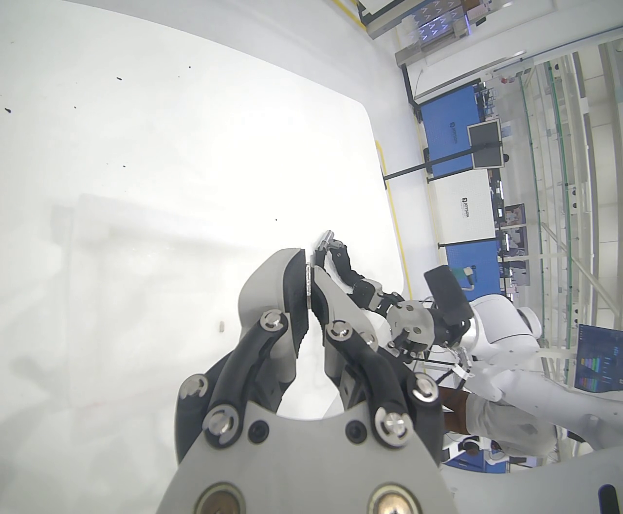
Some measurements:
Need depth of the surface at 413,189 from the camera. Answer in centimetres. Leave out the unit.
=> 353.1
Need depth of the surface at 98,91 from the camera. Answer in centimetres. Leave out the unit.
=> 19.5
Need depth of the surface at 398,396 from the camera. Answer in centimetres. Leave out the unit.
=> 6.5
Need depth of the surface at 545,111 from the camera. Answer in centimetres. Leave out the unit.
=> 298.6
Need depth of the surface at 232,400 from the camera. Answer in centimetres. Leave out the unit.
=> 6.5
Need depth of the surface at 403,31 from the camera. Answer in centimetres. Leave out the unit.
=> 322.2
